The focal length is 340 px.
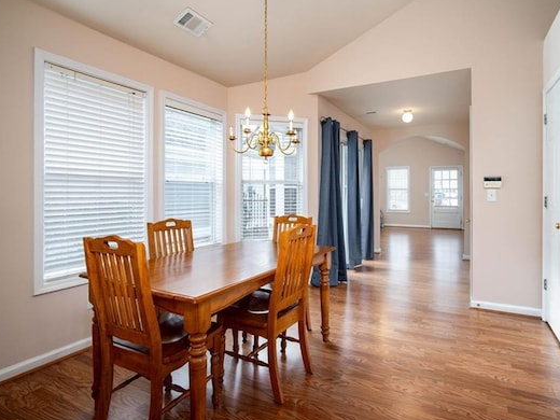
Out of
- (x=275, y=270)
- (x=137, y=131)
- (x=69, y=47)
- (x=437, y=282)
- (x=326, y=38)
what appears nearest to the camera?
(x=275, y=270)

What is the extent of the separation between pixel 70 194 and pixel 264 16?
2.29 metres

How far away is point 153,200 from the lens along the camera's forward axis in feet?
10.7

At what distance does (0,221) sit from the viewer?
216cm

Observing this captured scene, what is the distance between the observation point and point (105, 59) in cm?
279

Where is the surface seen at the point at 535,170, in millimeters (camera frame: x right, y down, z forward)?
(2394, -369, 3184)

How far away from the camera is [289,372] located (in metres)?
2.28

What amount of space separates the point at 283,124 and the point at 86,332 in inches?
120

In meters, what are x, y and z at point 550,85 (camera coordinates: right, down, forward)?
(2.26, -1.04, 2.83)

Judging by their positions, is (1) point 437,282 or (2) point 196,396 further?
(1) point 437,282

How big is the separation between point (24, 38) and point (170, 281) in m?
1.99

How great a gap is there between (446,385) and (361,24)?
344 cm

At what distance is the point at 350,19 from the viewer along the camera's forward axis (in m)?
3.51

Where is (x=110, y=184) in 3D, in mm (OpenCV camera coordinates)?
(-1454, -218, 2878)

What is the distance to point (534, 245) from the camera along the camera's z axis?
10.5ft

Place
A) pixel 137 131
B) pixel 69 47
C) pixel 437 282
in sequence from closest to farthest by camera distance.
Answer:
1. pixel 69 47
2. pixel 137 131
3. pixel 437 282

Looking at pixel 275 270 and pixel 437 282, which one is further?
pixel 437 282

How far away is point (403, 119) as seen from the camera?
5472 mm

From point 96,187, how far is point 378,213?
5.68 m

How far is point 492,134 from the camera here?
11.0 feet

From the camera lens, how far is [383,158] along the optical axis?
39.8ft

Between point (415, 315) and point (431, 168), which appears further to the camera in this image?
point (431, 168)

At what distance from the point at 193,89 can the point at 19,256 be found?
7.72 ft
